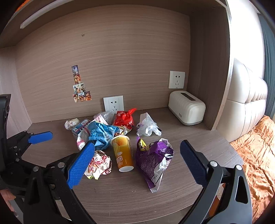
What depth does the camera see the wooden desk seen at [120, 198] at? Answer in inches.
6.9 in.
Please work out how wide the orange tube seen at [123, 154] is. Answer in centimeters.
I'd estimate 4.3 cm.
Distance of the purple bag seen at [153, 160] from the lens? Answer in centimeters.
Looks like 20.8 cm.
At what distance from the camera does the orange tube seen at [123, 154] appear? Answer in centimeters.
23.9 cm from the camera.
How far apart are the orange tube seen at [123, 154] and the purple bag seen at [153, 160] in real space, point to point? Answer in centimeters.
Roughly 7.5 cm.
